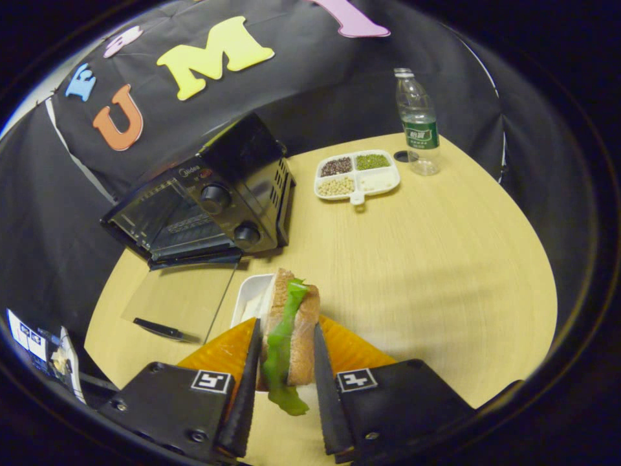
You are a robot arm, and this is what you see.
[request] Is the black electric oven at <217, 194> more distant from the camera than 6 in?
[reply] Yes
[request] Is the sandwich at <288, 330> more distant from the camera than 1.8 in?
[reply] Yes
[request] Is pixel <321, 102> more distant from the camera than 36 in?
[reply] No
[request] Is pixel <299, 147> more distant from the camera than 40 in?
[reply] No
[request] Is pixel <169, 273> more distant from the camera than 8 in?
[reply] Yes
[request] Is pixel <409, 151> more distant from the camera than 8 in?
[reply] Yes
